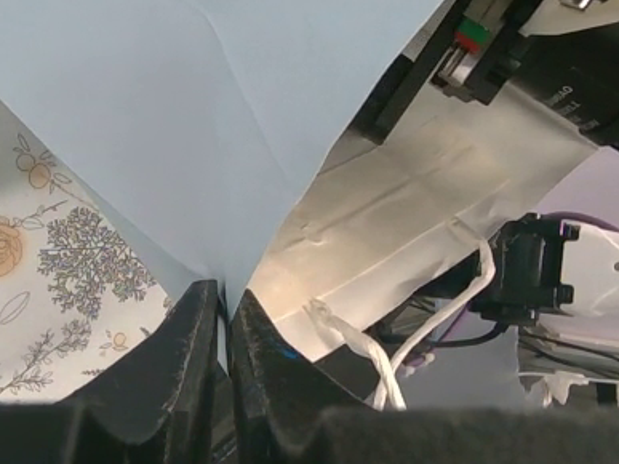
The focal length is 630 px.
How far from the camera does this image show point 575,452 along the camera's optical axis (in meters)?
0.03

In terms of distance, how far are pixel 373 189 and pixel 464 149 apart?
0.04 m

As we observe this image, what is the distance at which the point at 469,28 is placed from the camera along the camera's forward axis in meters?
0.15

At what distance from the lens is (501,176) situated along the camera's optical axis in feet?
0.79

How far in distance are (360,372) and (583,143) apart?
0.33m

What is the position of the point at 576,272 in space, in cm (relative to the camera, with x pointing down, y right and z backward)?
(3.0, 19.3, -48.6)

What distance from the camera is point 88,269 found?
32.5 cm

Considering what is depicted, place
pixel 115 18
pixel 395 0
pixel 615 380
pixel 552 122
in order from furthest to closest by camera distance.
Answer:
pixel 615 380, pixel 552 122, pixel 115 18, pixel 395 0

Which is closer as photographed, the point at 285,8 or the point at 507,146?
the point at 285,8

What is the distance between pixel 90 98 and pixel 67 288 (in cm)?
18.9

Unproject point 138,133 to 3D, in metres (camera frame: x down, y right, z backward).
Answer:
(-0.024, -0.042, -0.149)

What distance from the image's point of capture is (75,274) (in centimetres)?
31.9

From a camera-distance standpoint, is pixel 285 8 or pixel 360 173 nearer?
pixel 285 8

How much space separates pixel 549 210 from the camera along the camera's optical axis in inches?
32.30

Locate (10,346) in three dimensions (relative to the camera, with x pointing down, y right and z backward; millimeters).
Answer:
(56, -145, -290)

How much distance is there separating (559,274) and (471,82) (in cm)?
36.6

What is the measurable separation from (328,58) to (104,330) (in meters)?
0.25

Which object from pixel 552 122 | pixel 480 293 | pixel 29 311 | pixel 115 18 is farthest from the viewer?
pixel 480 293

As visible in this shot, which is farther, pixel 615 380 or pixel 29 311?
pixel 615 380

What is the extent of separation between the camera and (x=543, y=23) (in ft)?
0.50

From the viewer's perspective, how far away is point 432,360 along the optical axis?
2.129 feet

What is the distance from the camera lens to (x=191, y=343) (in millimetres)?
100

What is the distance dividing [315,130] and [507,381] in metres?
0.77
